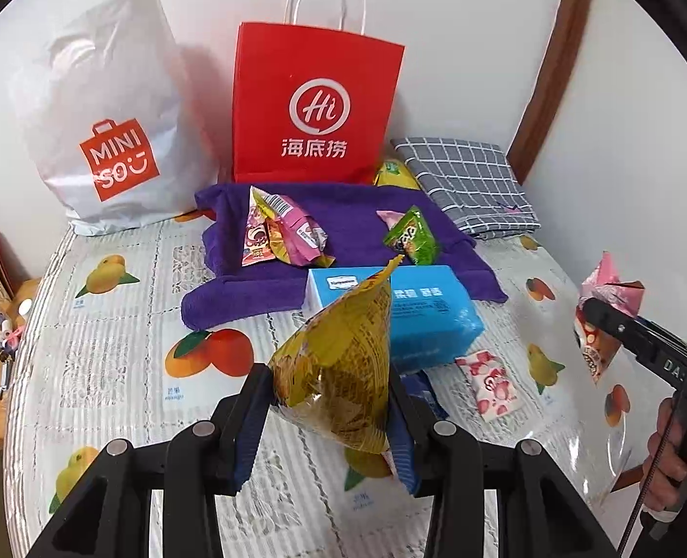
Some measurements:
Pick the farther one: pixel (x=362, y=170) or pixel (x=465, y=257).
pixel (x=362, y=170)
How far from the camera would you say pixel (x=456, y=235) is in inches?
16.3 in
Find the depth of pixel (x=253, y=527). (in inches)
5.8 in
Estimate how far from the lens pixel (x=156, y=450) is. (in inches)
2.5 in
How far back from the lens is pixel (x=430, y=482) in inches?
2.3 in
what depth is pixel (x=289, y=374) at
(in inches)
3.6 in
